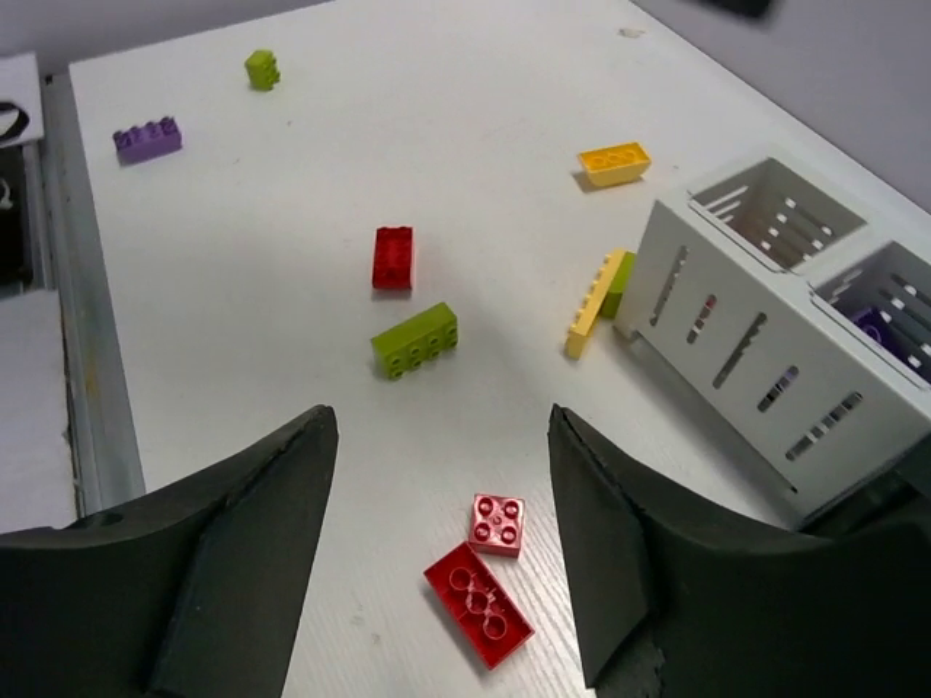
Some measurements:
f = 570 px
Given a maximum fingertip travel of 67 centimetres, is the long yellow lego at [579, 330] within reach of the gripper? Yes
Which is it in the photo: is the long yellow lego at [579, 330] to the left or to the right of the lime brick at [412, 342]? Right
